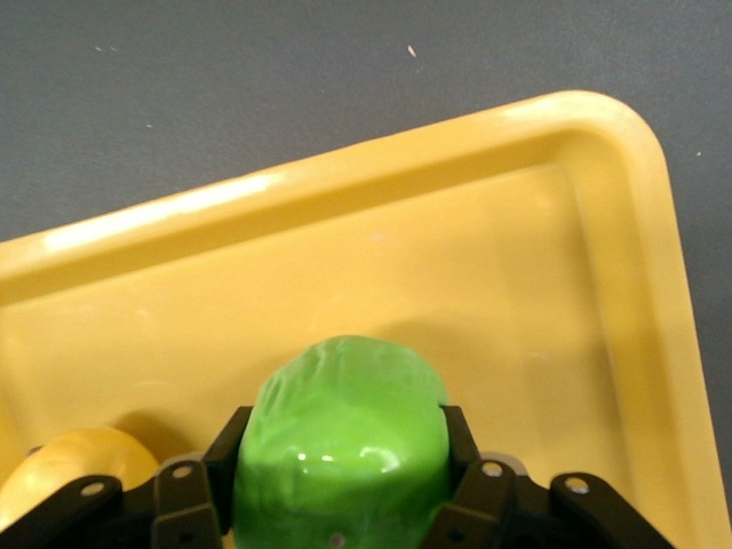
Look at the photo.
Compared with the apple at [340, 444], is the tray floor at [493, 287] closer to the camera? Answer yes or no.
no
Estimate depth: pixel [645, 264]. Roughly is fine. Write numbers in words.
one hundred seventy-six millimetres
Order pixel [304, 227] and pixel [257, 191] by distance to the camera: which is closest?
pixel [257, 191]
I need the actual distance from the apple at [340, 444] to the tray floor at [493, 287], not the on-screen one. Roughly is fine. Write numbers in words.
one hundred sixteen millimetres
